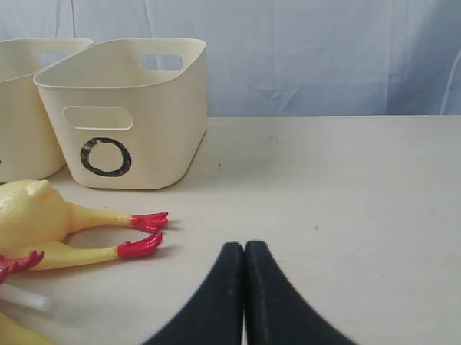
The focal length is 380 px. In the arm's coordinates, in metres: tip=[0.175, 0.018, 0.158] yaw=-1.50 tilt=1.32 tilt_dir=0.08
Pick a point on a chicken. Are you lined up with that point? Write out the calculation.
Chicken: pixel (23, 343)
Going straight down, the gripper lands: below the image
Gap right in the image ~ -0.167 m
Gap up in the image ~ 0.080 m
Image right, in the arm's axes = (cos(yaw), sin(yaw)) = (cos(-1.50), sin(-1.50)) = (0.071, -0.997)
Image up, in the arm's axes = (-sin(yaw), cos(yaw)) = (0.997, 0.071)
Move = gap right * image right + gap up * image up = -0.167 * (0.071, -0.997) + 0.080 * (0.997, 0.071) = (0.068, 0.172) m
Target = tip + move = (0.175, 0.018) + (0.068, 0.172) = (0.243, 0.190) m
Length of the move = sqrt(0.068**2 + 0.172**2) = 0.185 m
Lined up (within 0.02 m)? 0.185 >= 0.02, so no
